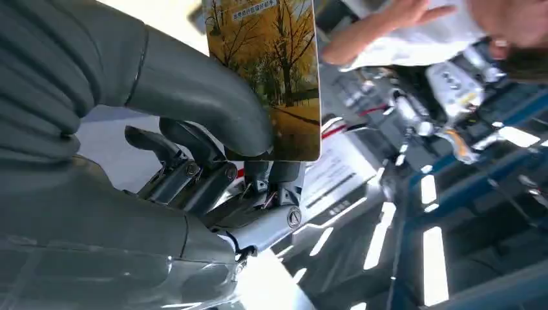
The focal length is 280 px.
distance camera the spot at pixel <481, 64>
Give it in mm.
approx. 1804 millimetres

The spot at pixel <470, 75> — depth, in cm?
approx. 177.2 centimetres

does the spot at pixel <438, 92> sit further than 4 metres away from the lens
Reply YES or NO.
NO

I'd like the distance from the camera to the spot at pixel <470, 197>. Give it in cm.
approx. 362.0 centimetres

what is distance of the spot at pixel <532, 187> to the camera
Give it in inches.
approx. 69.8 inches

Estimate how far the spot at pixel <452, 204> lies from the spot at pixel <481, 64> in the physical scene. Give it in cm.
approx. 248.4 centimetres

